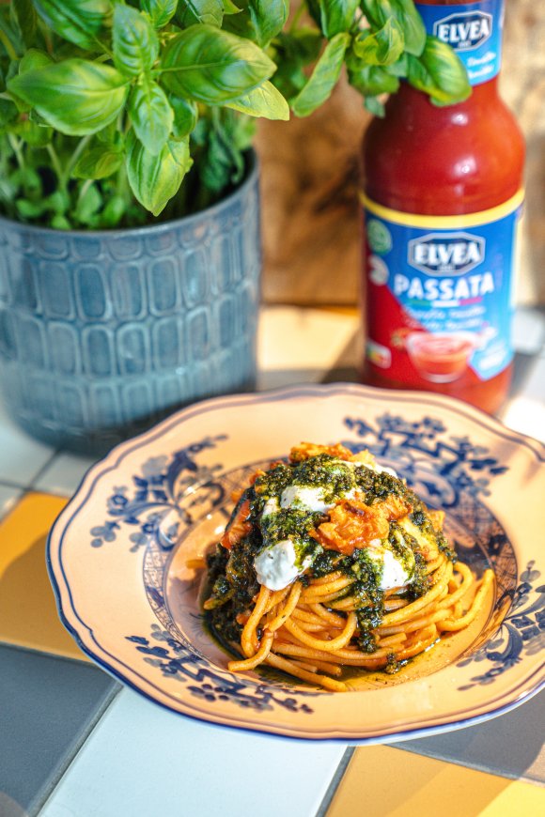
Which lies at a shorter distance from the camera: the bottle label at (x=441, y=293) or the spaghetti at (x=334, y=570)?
spaghetti

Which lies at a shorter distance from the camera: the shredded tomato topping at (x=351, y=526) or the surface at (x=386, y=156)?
shredded tomato topping at (x=351, y=526)

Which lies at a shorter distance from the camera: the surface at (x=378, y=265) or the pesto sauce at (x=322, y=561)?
pesto sauce at (x=322, y=561)

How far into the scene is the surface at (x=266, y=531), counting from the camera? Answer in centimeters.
73.2

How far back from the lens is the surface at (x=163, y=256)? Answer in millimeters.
822

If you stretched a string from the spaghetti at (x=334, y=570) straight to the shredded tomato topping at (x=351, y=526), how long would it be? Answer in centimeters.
2.3

